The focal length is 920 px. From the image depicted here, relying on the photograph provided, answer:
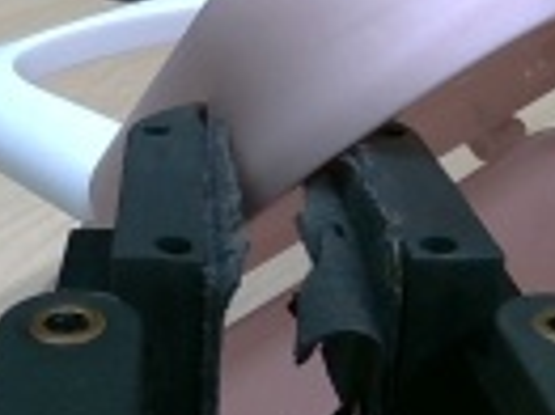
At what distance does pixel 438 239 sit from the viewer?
8.0 cm

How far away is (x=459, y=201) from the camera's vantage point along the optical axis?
0.087m

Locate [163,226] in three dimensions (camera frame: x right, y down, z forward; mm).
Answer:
(-10, 2, 81)

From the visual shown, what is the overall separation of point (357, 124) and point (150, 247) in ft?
0.091

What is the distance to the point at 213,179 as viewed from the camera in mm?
95

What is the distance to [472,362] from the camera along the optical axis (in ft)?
0.259

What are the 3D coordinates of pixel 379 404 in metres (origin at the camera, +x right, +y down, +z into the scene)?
(0.009, 0.017, 0.083)

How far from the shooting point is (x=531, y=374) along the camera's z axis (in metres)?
0.069

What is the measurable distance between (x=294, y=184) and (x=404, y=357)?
28 millimetres

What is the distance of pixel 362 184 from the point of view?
0.089 m

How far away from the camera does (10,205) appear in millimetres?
431

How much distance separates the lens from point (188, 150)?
0.094 m

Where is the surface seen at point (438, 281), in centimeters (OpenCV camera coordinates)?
(1.3, 0.6, 7.7)

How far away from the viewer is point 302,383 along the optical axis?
297mm
